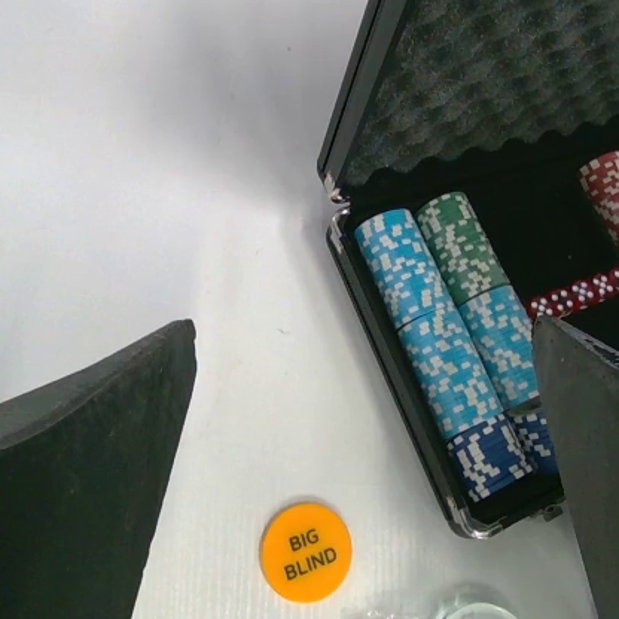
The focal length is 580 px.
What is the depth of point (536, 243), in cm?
41.9
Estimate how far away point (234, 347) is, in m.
0.345
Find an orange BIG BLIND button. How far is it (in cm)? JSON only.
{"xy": [307, 549], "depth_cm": 31.0}
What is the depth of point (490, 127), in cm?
37.8
